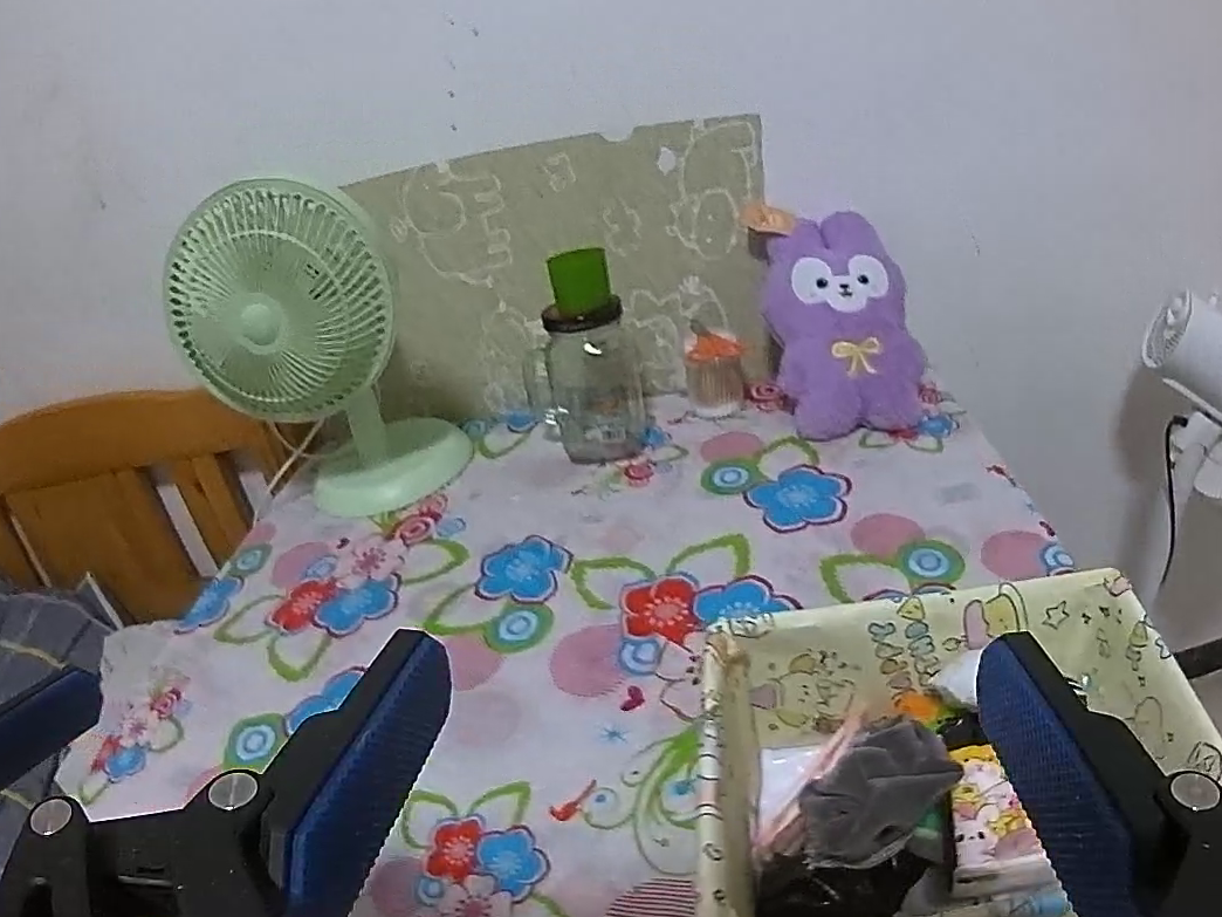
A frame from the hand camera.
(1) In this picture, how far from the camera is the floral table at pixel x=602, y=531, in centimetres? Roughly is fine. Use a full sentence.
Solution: Relative to the camera, the floral table at pixel x=602, y=531 sits at a depth of 56 cm.
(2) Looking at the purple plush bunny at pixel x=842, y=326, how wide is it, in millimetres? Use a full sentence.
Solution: Measured across, the purple plush bunny at pixel x=842, y=326 comes to 125 mm.
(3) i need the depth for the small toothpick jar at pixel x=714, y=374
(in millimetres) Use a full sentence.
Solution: The camera sees the small toothpick jar at pixel x=714, y=374 at a depth of 683 mm.
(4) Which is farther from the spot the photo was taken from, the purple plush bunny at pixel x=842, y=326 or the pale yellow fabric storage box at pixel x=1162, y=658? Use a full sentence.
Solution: Of the two, the purple plush bunny at pixel x=842, y=326 and the pale yellow fabric storage box at pixel x=1162, y=658, the farther is the purple plush bunny.
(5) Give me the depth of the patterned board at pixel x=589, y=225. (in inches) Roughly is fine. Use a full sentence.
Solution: Relative to the camera, the patterned board at pixel x=589, y=225 sits at a depth of 27 in.
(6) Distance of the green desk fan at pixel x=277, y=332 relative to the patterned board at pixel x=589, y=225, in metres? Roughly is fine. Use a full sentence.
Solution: The patterned board at pixel x=589, y=225 and the green desk fan at pixel x=277, y=332 are 0.33 m apart.
